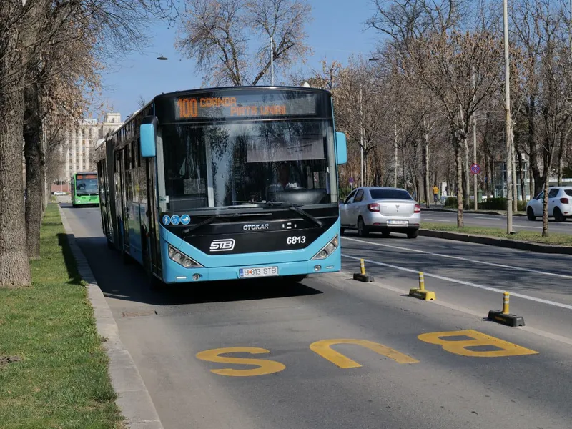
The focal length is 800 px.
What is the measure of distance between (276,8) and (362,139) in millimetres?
9570

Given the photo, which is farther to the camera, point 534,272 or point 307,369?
point 534,272

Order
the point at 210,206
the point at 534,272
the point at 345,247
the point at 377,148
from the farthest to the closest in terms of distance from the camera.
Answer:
the point at 377,148 > the point at 345,247 > the point at 534,272 > the point at 210,206

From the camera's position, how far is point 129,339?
29.5 feet

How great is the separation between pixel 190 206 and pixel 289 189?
1438 mm

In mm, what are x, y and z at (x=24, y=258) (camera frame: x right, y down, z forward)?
(-4312, 726, 13234)

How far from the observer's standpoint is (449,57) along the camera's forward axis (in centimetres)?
2631

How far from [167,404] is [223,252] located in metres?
5.17

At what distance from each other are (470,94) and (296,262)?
16405mm

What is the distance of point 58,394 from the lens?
5863 mm

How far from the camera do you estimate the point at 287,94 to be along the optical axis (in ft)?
38.7

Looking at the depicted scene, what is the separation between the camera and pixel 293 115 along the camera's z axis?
38.4 feet

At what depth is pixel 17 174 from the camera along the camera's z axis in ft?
42.9

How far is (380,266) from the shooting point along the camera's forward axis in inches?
652

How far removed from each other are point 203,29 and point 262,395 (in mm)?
43319

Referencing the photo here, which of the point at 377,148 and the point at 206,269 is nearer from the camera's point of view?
the point at 206,269

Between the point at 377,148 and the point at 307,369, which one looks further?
the point at 377,148

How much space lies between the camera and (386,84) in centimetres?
4975

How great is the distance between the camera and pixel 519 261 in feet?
56.5

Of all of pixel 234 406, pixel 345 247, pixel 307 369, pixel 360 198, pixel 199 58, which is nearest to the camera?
pixel 234 406

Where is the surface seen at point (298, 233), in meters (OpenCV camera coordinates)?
(0.18, 0.27, 11.57)

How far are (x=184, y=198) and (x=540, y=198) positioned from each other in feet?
92.7

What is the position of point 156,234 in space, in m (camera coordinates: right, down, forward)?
(-1.90, 0.30, 11.73)
